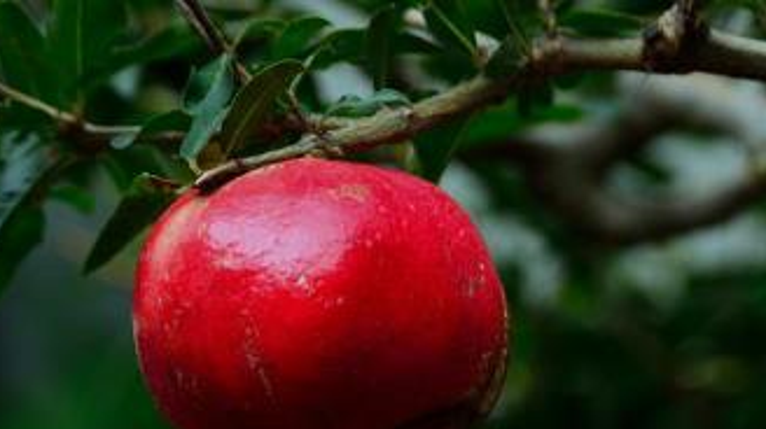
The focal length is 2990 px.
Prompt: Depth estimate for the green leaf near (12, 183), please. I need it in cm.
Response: 76.2 cm

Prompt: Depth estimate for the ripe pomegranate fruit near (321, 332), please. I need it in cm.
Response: 64.2 cm

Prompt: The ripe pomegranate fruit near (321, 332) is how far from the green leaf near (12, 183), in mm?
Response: 153 mm

